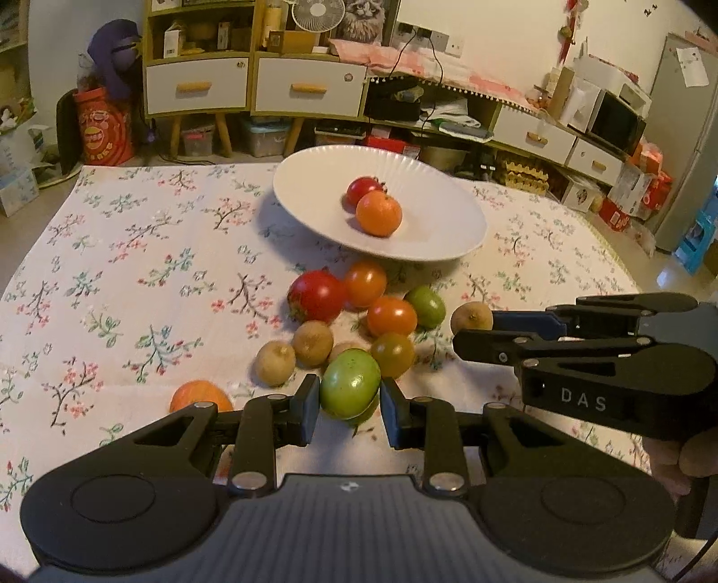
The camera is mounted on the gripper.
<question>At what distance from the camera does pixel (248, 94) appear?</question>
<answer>901 millimetres</answer>
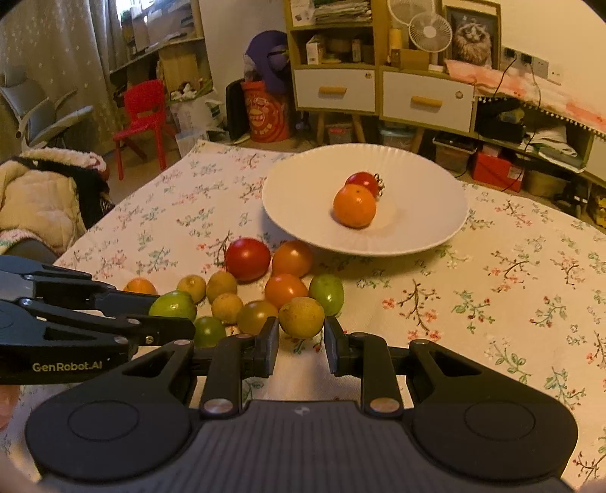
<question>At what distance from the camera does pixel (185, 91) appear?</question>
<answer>1303 millimetres</answer>
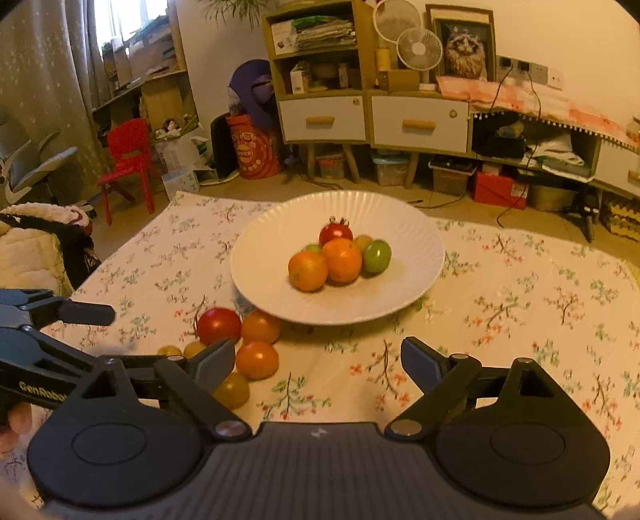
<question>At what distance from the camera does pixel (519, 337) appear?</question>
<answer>211 millimetres</answer>
